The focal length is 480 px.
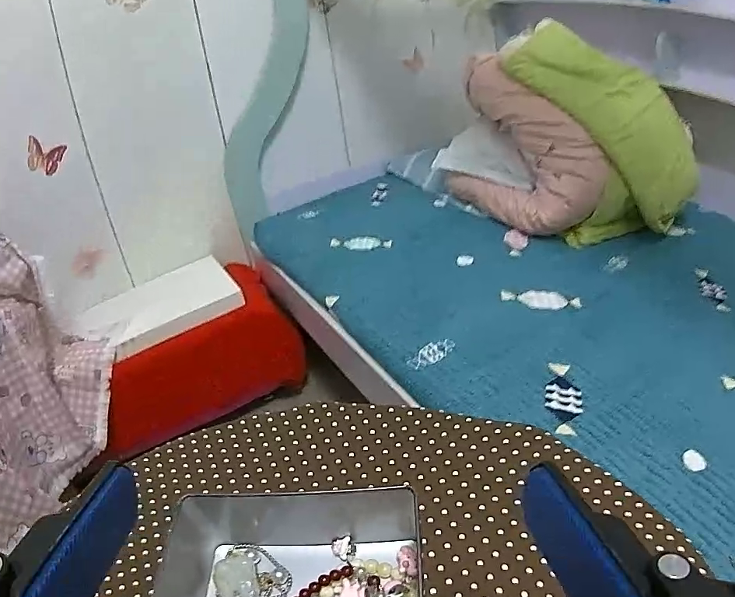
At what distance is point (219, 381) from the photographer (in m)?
1.262

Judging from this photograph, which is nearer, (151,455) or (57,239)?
(151,455)

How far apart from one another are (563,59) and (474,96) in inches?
11.62

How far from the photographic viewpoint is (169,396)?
119.2 centimetres

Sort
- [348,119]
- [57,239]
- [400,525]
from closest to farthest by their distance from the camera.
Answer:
[400,525] → [57,239] → [348,119]

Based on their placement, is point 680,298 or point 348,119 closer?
point 680,298

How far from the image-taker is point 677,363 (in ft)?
2.486

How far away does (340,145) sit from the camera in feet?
5.101

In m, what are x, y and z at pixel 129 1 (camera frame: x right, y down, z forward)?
(-0.635, -0.847, 1.028)

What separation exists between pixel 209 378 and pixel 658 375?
1.077 metres

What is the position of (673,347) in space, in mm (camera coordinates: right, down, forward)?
(595, 84, 791)

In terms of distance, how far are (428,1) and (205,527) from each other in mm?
1740

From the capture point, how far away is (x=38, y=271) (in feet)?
3.133

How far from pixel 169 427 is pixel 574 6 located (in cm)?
186.2

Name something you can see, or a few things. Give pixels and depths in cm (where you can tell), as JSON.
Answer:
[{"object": "white box", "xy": [173, 307], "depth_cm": 122.4}, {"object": "pale pendant", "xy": [238, 588], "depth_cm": 26.2}, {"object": "dark red bead bracelet", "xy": [323, 591]}, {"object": "teal cover", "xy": [642, 331], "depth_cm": 84.6}, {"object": "open metal tin", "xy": [292, 514], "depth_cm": 26.9}, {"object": "pink-and-green jacket", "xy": [588, 137], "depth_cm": 103.4}]

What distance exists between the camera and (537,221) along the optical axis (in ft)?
3.818

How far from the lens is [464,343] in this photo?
900 millimetres

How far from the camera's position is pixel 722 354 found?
2.451 ft
